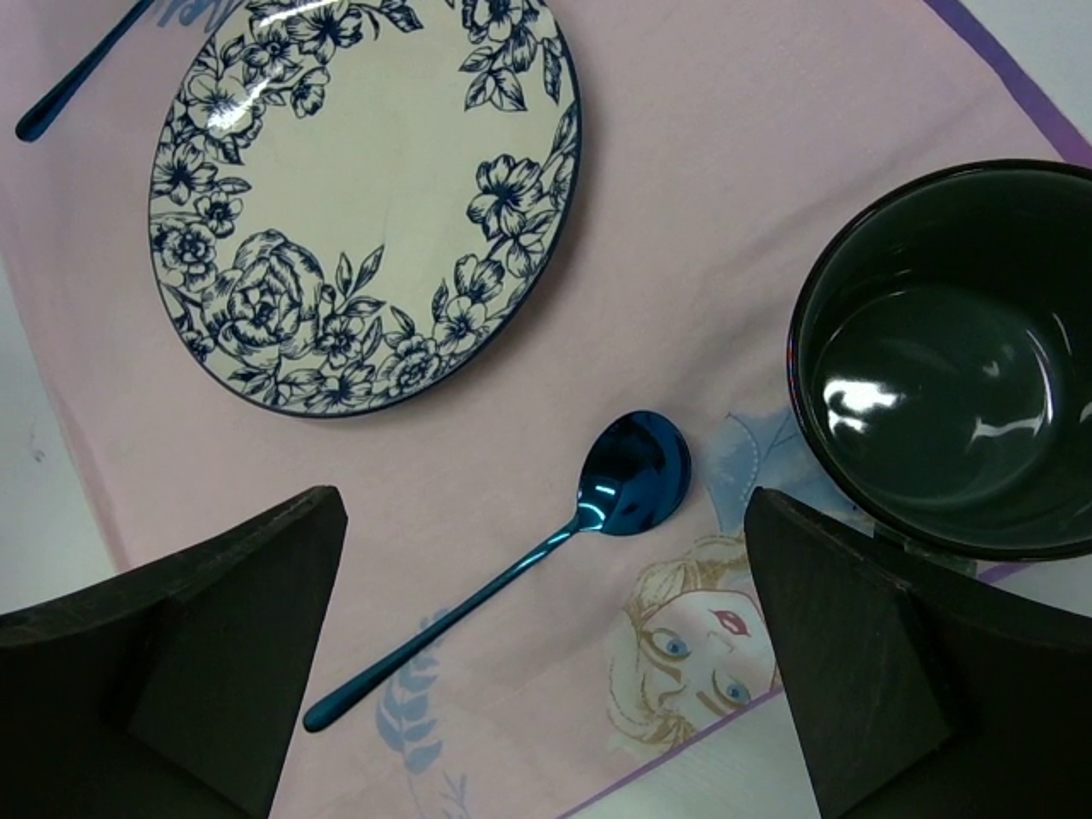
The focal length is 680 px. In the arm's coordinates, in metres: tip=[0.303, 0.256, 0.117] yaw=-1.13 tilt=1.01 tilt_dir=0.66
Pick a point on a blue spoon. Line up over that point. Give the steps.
Blue spoon: pixel (632, 478)
Where the gripper would land: (629, 495)
Error right in the image ~ 0.002 m
Error up in the image ~ 0.006 m
Image right, in the arm's axes = (cos(yaw), sin(yaw)) = (cos(-1.13), sin(-1.13)) = (0.427, -0.904)
Image up, in the arm's axes = (-sin(yaw), cos(yaw)) = (0.904, 0.427)
Move = error right * image right + error up * image up = 0.002 * (0.427, -0.904) + 0.006 * (0.904, 0.427) = (0.006, 0.001) m
New position = tip + move = (0.303, 0.256) + (0.006, 0.001) = (0.309, 0.257) m
Distance to move = sqrt(0.006**2 + 0.001**2) = 0.006 m
Lined up already (within 0.02 m)? 0.006 < 0.02, so yes
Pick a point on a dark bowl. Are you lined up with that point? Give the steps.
Dark bowl: pixel (935, 359)
Where the gripper would land: (629, 495)
Error right in the image ~ 0.101 m
Error up in the image ~ 0.044 m
Image right, in the arm's axes = (cos(yaw), sin(yaw)) = (cos(-1.13), sin(-1.13)) = (0.427, -0.904)
Image up, in the arm's axes = (-sin(yaw), cos(yaw)) = (0.904, 0.427)
Move = error right * image right + error up * image up = 0.101 * (0.427, -0.904) + 0.044 * (0.904, 0.427) = (0.083, -0.073) m
New position = tip + move = (0.303, 0.256) + (0.083, -0.073) = (0.386, 0.183) m
Distance to move = sqrt(0.083**2 + (-0.073)**2) = 0.111 m
Lined up (within 0.02 m)? 0.111 >= 0.02, so no
